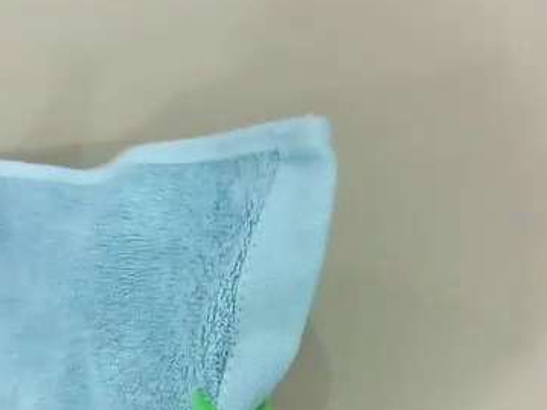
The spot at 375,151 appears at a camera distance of 26.4 cm.
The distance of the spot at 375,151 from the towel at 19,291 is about 18.4 cm.
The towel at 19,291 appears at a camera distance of 24.2 cm.
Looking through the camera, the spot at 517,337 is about 27.8 cm away.
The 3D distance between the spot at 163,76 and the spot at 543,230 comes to 21.1 cm.
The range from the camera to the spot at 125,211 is 23.6 cm.
